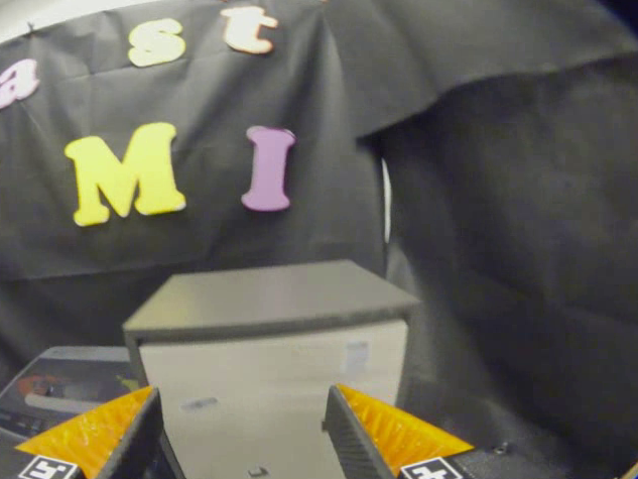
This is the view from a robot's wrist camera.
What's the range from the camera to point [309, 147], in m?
1.007 m
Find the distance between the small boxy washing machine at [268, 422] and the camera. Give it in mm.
374 mm
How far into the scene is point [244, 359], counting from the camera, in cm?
35.3 cm
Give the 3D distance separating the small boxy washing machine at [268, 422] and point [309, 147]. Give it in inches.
35.0 in
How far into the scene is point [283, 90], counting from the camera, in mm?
960 mm
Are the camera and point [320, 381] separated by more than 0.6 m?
No
